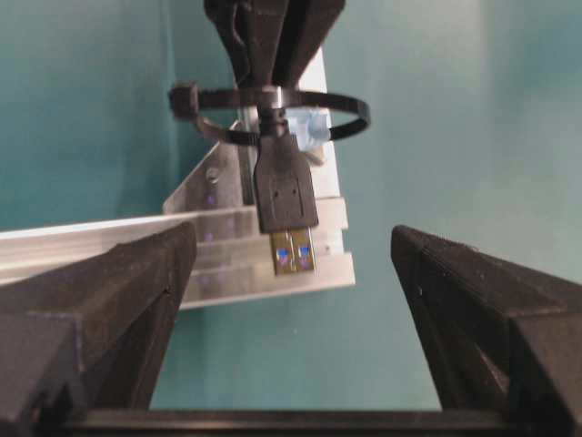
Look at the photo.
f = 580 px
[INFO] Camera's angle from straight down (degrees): 13 degrees
